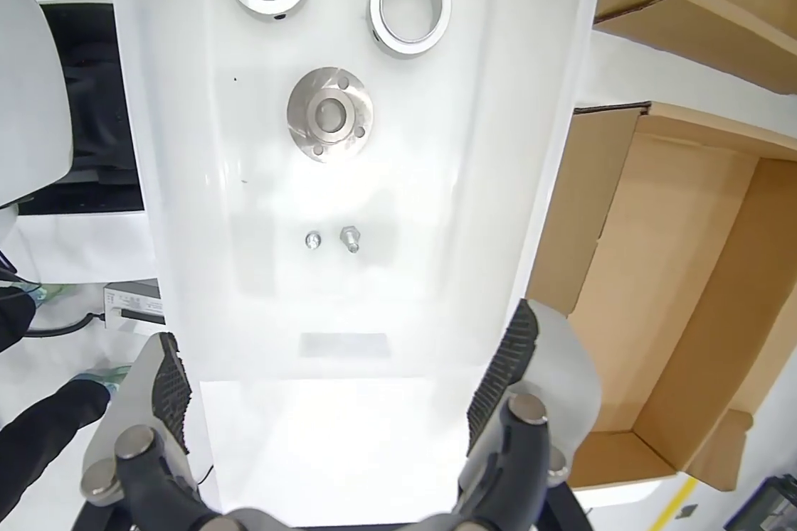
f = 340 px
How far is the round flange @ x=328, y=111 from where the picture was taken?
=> It's 20.6 cm away.
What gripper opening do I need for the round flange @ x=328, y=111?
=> It measures about 5.5 cm.
